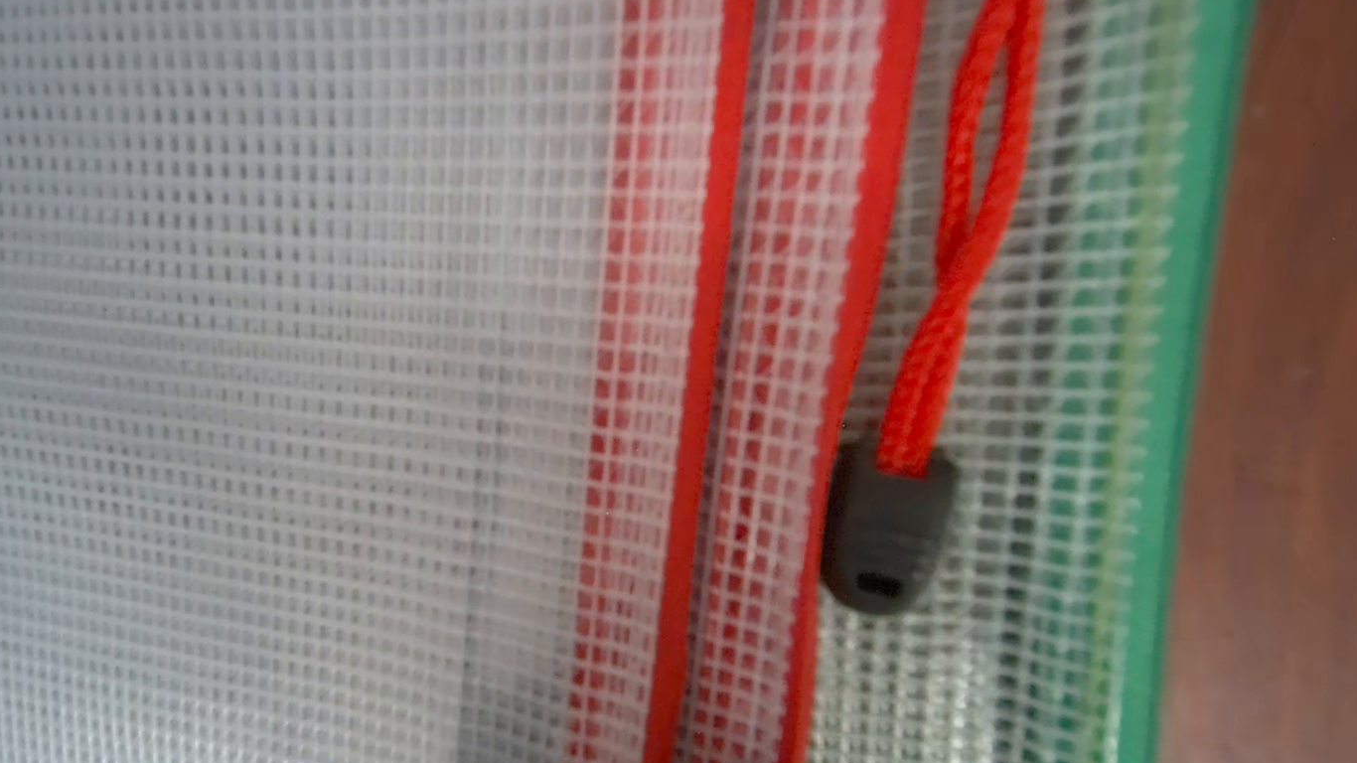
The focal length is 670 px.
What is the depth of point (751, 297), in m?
0.085
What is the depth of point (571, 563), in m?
0.096
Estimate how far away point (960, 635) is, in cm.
8.7
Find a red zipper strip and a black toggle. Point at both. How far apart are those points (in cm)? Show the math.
Red zipper strip: at (685, 434), depth ≈ 8.9 cm
Black toggle: at (887, 538), depth ≈ 8.4 cm
Difference across the image ≈ 2.8 cm
Depth difference = 8.9 - 8.4 = 0.5 cm
Straight-line distance = √(difference across the image² + depth difference²) = √(2.8² + 0.5²) = 2.8 cm
